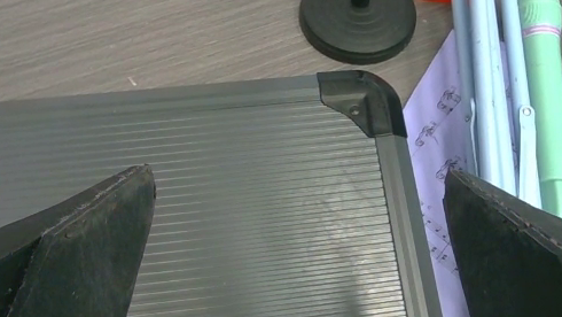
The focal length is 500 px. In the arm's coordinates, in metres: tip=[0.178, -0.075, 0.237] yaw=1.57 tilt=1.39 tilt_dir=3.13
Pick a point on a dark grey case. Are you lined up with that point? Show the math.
Dark grey case: pixel (287, 296)
Going straight down, the gripper lands at: (292, 267)
Error right in the picture ≈ -0.003 m
Error up in the picture ≈ -0.014 m
Picture right, in the arm's axes = (cos(yaw), sin(yaw)) = (cos(1.57), sin(1.57)) = (0.001, 1.000)
Picture up, in the arm's axes = (-sin(yaw), cos(yaw)) = (-1.000, 0.001)
Move = error right × picture right + error up × picture up = -0.003 × (0.001, 1.000) + (-0.014) × (-1.000, 0.001) = (0.014, -0.003) m
Target = tip + move = (0.178, -0.075) + (0.014, -0.003) = (0.192, -0.078) m
Distance to move = √(0.014² + (-0.003)²) = 0.014 m
Lined up (within 0.02 m)? 0.014 < 0.02, so yes
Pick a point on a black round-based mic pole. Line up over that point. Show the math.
Black round-based mic pole: pixel (358, 17)
Going straight down, the gripper lands at: (292, 267)
Error right in the picture ≈ 0.058 m
Error up in the picture ≈ 0.237 m
Picture right, in the arm's axes = (cos(yaw), sin(yaw)) = (cos(1.57), sin(1.57)) = (0.001, 1.000)
Picture up, in the arm's axes = (-sin(yaw), cos(yaw)) = (-1.000, 0.001)
Move = error right × picture right + error up × picture up = 0.058 × (0.001, 1.000) + 0.237 × (-1.000, 0.001) = (-0.237, 0.058) m
Target = tip + move = (0.178, -0.075) + (-0.237, 0.058) = (-0.059, -0.017) m
Distance to move = √((-0.237)² + 0.058²) = 0.244 m
Lined up before the move (within 0.02 m)? 0.244 ≥ 0.02, so no
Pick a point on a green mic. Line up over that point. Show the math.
Green mic: pixel (540, 9)
Going straight down, the gripper lands at: (292, 267)
Error right in the picture ≈ 0.215 m
Error up in the picture ≈ 0.232 m
Picture right, in the arm's axes = (cos(yaw), sin(yaw)) = (cos(1.57), sin(1.57)) = (0.001, 1.000)
Picture up, in the arm's axes = (-sin(yaw), cos(yaw)) = (-1.000, 0.001)
Move = error right × picture right + error up × picture up = 0.215 × (0.001, 1.000) + 0.232 × (-1.000, 0.001) = (-0.232, 0.215) m
Target = tip + move = (0.178, -0.075) + (-0.232, 0.215) = (-0.054, 0.140) m
Distance to move = √((-0.232)² + 0.215²) = 0.316 m
Lined up before the move (within 0.02 m)? 0.316 ≥ 0.02, so no
